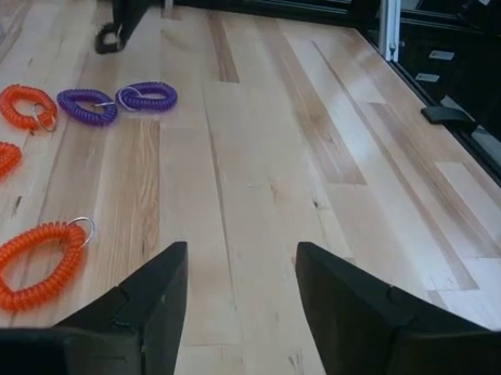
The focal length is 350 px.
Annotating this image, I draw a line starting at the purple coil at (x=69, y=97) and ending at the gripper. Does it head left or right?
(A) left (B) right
(B)
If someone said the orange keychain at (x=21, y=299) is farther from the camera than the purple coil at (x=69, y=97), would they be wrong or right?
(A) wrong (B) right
(A)
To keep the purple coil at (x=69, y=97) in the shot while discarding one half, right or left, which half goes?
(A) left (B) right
(B)
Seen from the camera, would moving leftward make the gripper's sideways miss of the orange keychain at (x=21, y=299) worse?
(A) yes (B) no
(B)
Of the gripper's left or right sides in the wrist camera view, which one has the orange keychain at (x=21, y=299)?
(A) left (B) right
(A)
